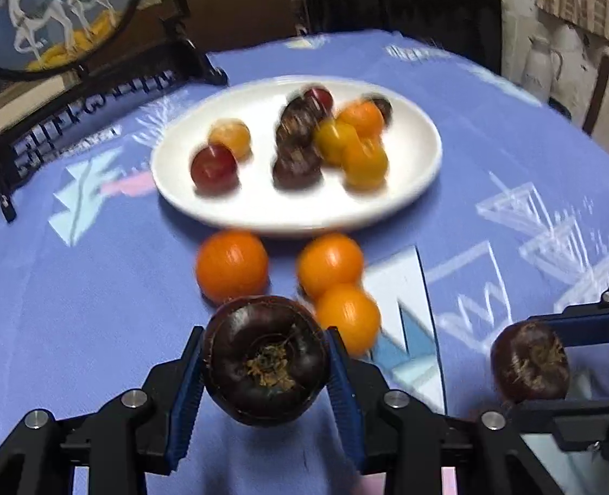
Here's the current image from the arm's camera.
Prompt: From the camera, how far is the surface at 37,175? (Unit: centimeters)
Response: 35.3

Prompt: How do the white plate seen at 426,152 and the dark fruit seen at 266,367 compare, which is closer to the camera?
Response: dark fruit

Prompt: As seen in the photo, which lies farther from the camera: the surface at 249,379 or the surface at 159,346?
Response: surface at 159,346

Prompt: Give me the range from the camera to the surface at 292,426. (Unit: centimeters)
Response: 15.0

